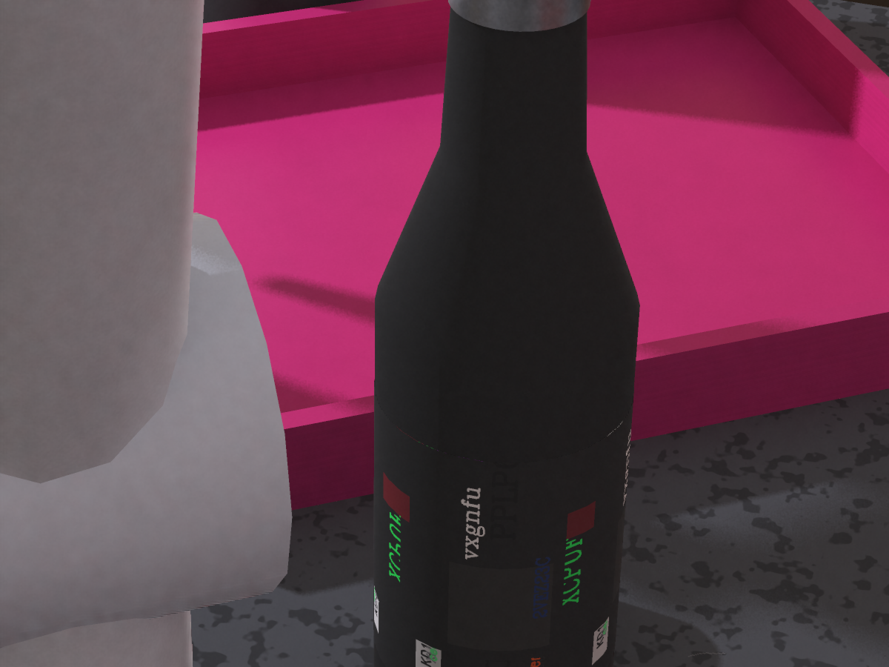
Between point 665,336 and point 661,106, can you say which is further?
point 661,106

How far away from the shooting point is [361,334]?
0.800 metres

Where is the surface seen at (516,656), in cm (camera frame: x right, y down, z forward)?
(1.7, 7.6, 59.2)

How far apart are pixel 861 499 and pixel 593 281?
21.8 cm

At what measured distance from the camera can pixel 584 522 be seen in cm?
57.7

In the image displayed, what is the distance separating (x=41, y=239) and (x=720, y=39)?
61.6 cm

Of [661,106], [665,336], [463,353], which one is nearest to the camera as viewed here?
[463,353]

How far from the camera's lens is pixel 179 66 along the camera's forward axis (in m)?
0.381

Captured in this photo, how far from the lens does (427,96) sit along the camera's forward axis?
929mm

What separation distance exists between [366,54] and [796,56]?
16.0 cm

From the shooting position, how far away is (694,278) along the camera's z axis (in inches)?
32.70

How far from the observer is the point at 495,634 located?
58.8 cm

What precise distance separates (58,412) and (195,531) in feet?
0.129

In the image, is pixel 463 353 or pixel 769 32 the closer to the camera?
pixel 463 353

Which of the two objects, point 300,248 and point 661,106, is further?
point 661,106

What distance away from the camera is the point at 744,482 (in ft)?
2.444

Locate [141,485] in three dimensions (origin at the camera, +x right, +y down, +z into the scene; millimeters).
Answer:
(-52, 26, 438)

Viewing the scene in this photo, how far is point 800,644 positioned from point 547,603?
0.126 meters

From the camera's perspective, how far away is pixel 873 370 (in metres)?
0.779

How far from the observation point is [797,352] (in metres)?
0.764

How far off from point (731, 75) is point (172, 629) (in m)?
0.517

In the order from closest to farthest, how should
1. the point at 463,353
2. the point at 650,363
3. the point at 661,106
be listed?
the point at 463,353
the point at 650,363
the point at 661,106

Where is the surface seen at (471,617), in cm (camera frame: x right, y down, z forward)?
(0.6, 6.6, 58.6)
